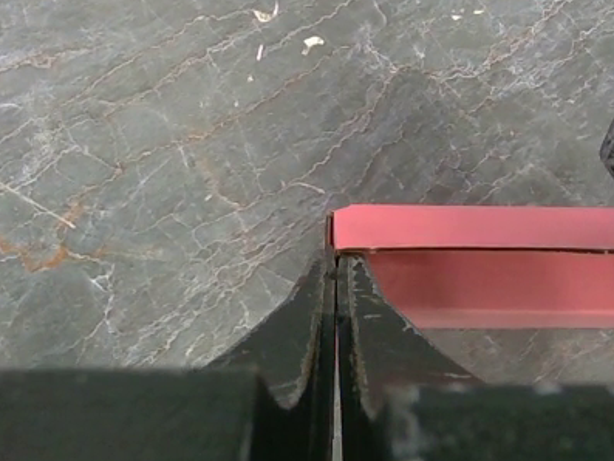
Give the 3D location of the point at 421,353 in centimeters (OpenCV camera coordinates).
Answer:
(1.6, 1.8, 8.7)

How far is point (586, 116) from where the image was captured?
24.6 cm

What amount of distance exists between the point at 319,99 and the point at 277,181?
39 millimetres

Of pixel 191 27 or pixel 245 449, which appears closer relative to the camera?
pixel 245 449

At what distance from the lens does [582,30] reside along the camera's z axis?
0.256 metres

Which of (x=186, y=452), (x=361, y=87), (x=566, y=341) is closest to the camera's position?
(x=186, y=452)

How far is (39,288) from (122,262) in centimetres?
3.1

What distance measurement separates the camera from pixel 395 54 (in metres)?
0.254

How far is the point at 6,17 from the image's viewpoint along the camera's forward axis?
0.260 metres

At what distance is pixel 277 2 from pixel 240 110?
5.4 cm

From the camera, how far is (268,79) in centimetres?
25.1

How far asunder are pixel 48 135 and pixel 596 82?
229 millimetres

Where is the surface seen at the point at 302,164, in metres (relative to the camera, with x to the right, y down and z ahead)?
(-0.002, -0.026, 0.243)

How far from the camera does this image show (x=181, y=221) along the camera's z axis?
0.238 m

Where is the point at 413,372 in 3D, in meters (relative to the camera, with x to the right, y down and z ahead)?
(0.006, 0.008, 0.035)

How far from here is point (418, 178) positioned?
0.789 feet

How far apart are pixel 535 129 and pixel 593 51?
0.048 metres

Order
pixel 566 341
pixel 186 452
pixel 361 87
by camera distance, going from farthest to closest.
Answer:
pixel 361 87 > pixel 566 341 > pixel 186 452

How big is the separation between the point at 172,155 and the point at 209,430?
8.67 inches

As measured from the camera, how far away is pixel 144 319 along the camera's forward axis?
22.9 centimetres

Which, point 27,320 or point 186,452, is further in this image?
point 27,320

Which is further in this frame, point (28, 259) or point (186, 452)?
point (28, 259)

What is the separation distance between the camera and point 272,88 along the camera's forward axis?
25.0cm
